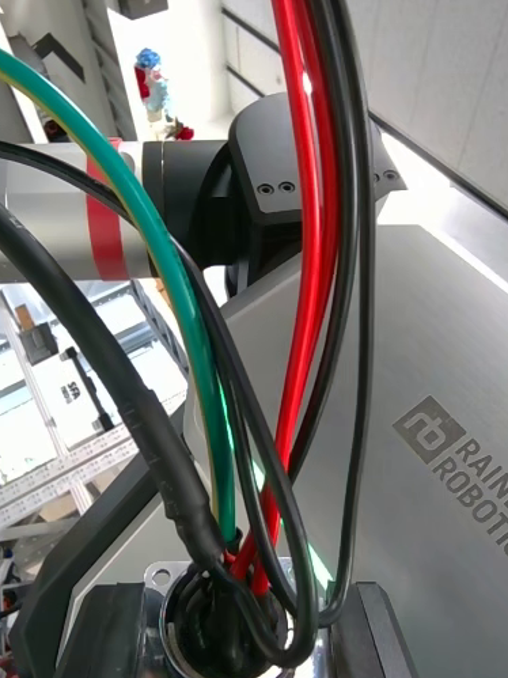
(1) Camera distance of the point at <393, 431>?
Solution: 17.5 cm
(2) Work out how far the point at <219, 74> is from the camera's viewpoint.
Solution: 360.4 cm
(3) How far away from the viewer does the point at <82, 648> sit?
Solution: 8.6 cm
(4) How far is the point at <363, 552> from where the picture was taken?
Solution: 16.1 cm
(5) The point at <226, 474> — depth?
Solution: 8.9 cm
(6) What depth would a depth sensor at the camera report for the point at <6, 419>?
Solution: 336.4 cm
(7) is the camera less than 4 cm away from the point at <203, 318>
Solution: no
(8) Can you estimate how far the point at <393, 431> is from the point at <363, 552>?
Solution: 4.0 cm
